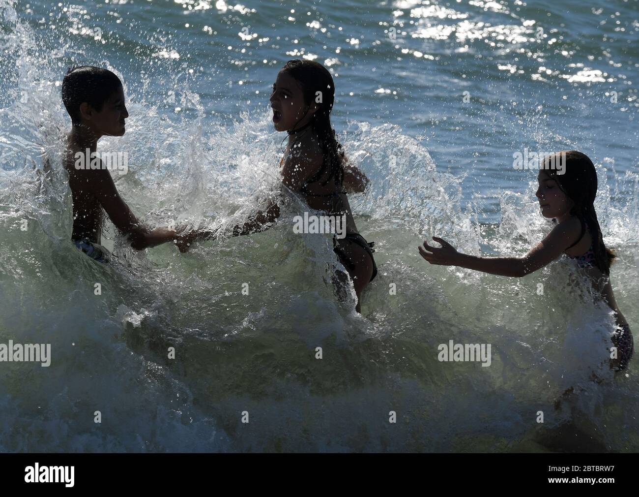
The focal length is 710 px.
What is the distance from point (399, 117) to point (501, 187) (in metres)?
2.32

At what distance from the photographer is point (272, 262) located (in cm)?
446

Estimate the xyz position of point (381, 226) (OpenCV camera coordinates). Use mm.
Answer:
(463, -168, 5316)

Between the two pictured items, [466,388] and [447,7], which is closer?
[466,388]

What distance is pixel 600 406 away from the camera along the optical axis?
4113 mm

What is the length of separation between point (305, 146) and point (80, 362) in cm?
176

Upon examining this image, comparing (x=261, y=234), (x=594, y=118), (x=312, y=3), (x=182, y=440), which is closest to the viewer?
(x=182, y=440)

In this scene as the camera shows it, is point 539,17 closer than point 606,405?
No

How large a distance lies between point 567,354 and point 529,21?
388 inches

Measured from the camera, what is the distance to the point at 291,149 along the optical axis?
4.17 metres

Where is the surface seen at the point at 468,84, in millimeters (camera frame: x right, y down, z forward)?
(2207, -2426, 10523)

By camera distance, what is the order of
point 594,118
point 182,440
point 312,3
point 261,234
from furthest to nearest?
point 312,3 > point 594,118 > point 261,234 > point 182,440

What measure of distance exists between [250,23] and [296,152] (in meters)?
7.85

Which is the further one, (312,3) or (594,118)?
(312,3)

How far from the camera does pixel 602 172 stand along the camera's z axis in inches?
281

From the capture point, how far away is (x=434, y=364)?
4258 millimetres

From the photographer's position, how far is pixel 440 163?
770 cm

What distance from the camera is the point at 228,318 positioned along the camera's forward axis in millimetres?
4285

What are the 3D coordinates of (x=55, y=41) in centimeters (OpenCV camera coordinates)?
(-377, -295, 1012)

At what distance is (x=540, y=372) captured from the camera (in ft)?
13.7

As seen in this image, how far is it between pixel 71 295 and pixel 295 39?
7.93m

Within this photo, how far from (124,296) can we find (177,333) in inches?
15.5
